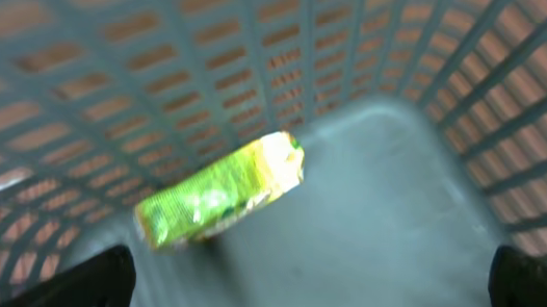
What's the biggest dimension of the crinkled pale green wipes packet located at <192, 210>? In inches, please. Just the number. 5.4
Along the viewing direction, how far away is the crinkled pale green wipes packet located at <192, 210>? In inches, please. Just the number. 9.9
